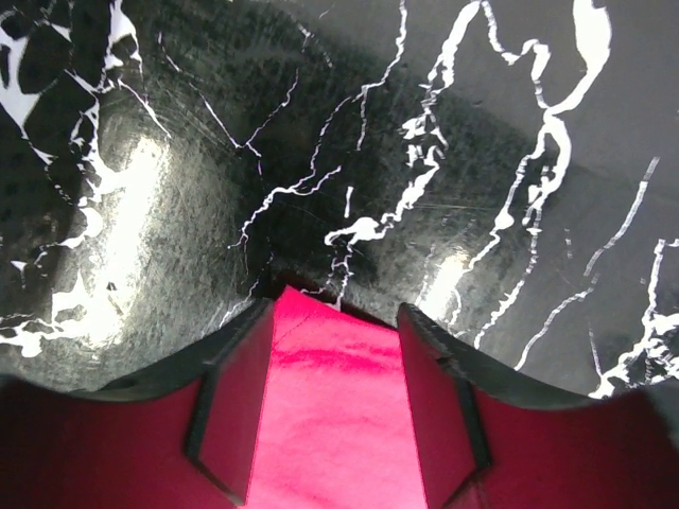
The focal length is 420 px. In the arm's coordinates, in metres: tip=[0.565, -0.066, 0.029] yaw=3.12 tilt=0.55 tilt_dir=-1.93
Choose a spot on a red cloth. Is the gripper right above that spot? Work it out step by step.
Red cloth: at (334, 404)
Spot straight below the gripper: (329, 295)
Offset right in the picture ≈ 0.003 m
Offset up in the picture ≈ -0.053 m
Picture right, in the arm's axes = (cos(yaw), sin(yaw)) = (cos(3.12), sin(3.12)) = (-1.000, 0.022)
Picture up, in the arm's axes = (-sin(yaw), cos(yaw)) = (-0.022, -1.000)
Move = offset right × picture right + offset up × picture up = 0.003 × (-1.000, 0.022) + (-0.053) × (-0.022, -1.000) = (-0.002, 0.053) m
Target = tip + move = (0.565, -0.066) + (-0.002, 0.053) = (0.563, -0.013) m
Length of the move = √((-0.002)² + 0.053²) = 0.053 m
Lined up (within 0.02 m)? 0.053 ≥ 0.02, so no
